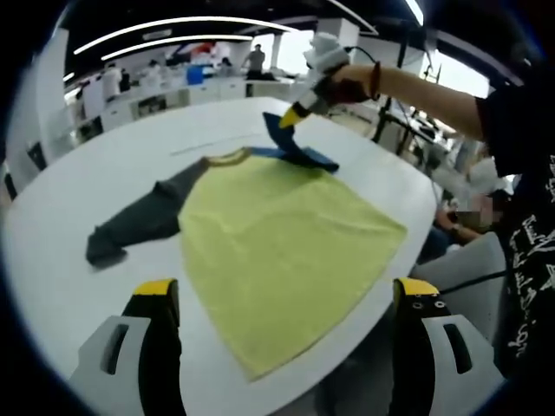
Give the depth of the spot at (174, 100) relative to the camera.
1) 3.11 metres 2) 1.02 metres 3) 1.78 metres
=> 1
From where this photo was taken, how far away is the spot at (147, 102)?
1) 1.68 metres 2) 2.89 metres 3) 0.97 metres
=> 2
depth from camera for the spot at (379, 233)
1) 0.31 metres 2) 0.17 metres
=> 1
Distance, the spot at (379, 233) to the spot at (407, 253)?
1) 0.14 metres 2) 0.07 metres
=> 2
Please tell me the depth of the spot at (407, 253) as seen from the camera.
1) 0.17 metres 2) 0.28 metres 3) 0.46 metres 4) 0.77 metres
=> 2
